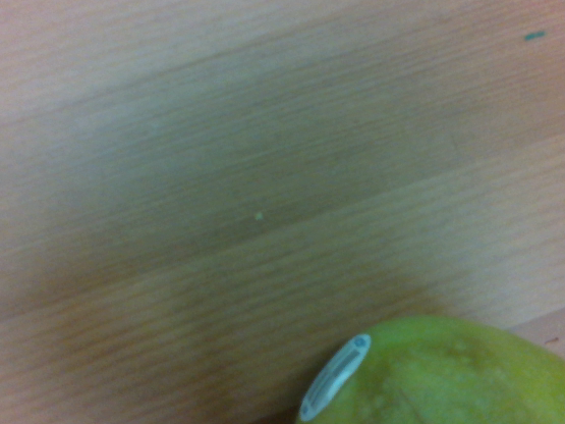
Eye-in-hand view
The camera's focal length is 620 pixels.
Say the depth of pixel (x=437, y=2). I need it in centimetres.
about 15.5 cm
What's the 3D distance pixel (x=255, y=329) to pixel (x=324, y=200), in centimetres?
about 3.7 cm
distance camera pixel (x=267, y=10)
I need it in centimetres.
about 15.0 cm
the depth at pixel (x=324, y=200), in centimetres?
about 15.6 cm
Work out how far pixel (x=131, y=127) is from the camera's viewpoint. I need it in centimetres.
about 14.8 cm
I need the actual distance from pixel (x=413, y=57) to pixel (x=267, y=10), not the on-screen one. I need it in centimetres.
about 3.8 cm
How far is pixel (x=81, y=213) from me, looking through this camera, in centimetres?
about 14.8 cm
How far apart are pixel (x=81, y=213) and pixel (x=437, y=2) in real space, point to point, in centimetres?
about 10.1 cm
